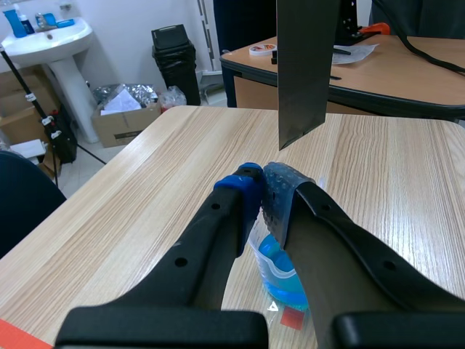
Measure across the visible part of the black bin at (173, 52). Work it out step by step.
Actual size ≈ 27.7 cm
Edges: (158, 68), (195, 64)
Size in pixels = sqrt((195 - 158)^2 + (68 - 64)^2) = 37 px
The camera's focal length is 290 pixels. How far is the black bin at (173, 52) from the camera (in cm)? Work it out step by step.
Depth = focal length * actual size / size in pixels = 290 * 27.7 / 37 = 217.1 cm
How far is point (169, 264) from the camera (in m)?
0.066
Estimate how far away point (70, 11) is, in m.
1.959
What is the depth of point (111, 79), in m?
2.273
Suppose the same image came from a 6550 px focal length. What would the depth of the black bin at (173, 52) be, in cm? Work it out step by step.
Depth = focal length * actual size / size in pixels = 6550 * 27.7 / 37 = 4903.6 cm
